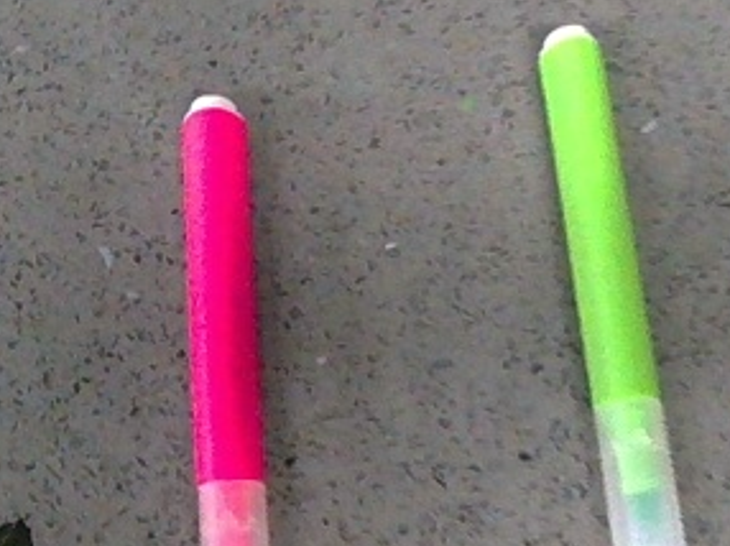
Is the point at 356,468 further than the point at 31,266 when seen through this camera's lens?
No

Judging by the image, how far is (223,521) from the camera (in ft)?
0.71

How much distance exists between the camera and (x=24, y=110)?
27.1cm

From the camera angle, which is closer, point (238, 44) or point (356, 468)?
point (356, 468)

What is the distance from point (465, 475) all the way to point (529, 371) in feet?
0.10

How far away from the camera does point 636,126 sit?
25.9 cm

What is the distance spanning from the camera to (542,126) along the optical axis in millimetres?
260

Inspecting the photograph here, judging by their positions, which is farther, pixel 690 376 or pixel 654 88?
pixel 654 88

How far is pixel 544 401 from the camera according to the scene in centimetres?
23.4

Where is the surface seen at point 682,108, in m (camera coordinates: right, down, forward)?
(0.080, -0.041, 0.260)

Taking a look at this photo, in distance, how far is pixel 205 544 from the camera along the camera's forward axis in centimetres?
21.7

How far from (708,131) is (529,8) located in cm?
5.7

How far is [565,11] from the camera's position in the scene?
0.895 feet

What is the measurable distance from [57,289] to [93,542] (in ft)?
0.21

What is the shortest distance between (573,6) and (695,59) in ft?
0.11

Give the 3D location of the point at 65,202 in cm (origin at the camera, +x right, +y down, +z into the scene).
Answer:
(-7.6, -1.8, 26.0)

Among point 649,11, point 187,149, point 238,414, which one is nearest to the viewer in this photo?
point 238,414

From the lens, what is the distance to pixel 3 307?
0.821 ft

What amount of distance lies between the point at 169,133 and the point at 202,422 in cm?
8.2

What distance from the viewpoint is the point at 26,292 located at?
0.25m

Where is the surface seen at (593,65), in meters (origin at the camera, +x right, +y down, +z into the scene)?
(0.056, -0.051, 0.252)

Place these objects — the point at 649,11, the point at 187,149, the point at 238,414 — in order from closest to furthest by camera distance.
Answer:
the point at 238,414 < the point at 187,149 < the point at 649,11

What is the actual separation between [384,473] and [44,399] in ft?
0.27
